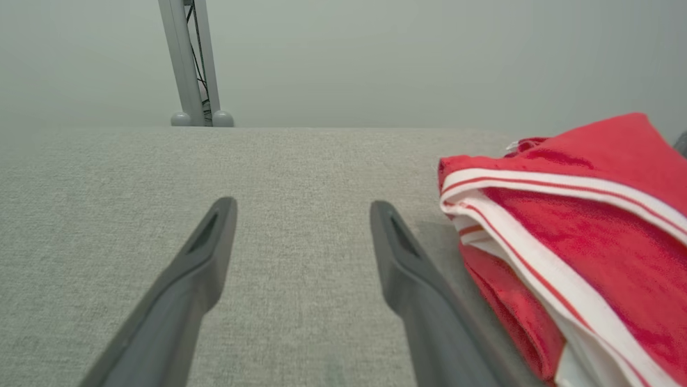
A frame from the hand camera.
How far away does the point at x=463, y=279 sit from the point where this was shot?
roughly 8.1 inches
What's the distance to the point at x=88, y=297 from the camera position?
roughly 6.5 inches
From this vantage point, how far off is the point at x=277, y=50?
roughly 23.0 inches
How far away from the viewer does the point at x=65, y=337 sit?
roughly 5.9 inches
